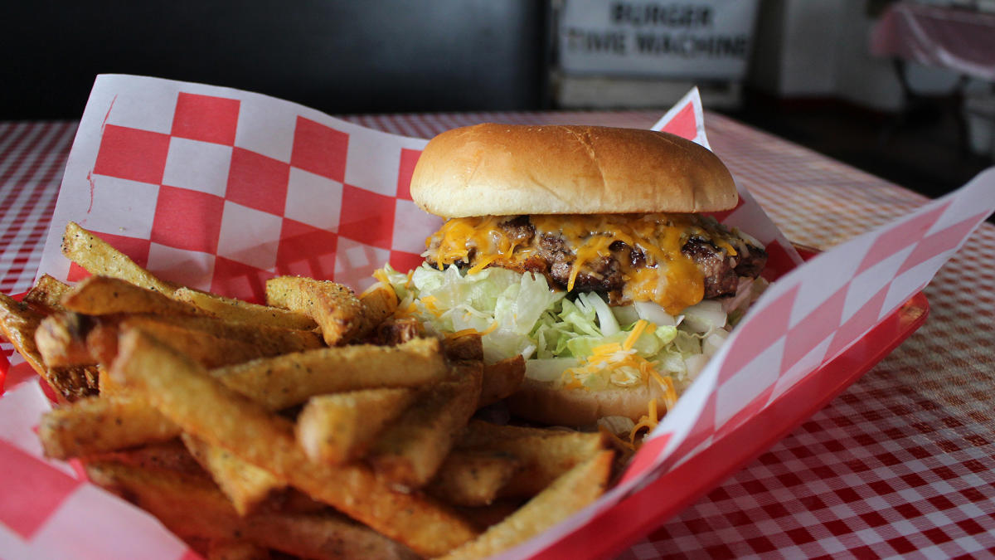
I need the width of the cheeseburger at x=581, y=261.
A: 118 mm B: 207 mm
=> A
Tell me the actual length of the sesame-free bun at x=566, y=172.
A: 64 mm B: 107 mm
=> B
